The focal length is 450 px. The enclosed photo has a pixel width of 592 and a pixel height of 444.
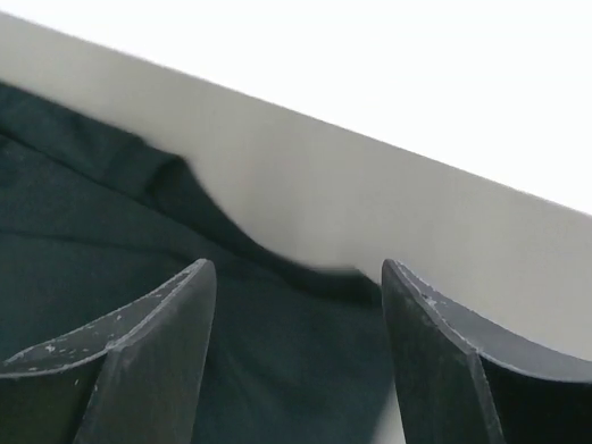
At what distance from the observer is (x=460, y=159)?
273mm

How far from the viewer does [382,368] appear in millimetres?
242

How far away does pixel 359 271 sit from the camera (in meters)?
0.252

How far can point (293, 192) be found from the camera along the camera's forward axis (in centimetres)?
25.4

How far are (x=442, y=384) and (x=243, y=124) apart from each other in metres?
0.200

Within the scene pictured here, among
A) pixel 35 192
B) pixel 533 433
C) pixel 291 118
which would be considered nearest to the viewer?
pixel 533 433

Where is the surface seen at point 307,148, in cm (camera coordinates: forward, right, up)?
(26.0, 0.7, 4.3)

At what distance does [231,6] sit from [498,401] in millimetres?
233

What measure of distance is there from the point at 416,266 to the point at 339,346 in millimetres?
65

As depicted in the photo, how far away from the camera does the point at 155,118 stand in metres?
0.247

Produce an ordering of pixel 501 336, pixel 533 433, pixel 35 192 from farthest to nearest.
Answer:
pixel 35 192 > pixel 501 336 > pixel 533 433

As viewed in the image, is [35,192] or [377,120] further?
[377,120]

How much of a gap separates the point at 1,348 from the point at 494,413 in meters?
0.228

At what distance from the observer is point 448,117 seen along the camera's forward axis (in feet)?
0.843

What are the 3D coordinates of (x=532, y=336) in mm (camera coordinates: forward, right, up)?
(265, 143, -69)

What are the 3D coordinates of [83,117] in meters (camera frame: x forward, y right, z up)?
(0.237, -0.113, 0.056)

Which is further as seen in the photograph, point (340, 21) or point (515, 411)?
point (340, 21)

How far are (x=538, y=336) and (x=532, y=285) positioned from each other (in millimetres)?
31

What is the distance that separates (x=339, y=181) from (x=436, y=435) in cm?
18.3

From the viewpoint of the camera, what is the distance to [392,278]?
13.3 centimetres

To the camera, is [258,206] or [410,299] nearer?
[410,299]

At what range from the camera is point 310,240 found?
251mm

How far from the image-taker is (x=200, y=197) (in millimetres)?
240
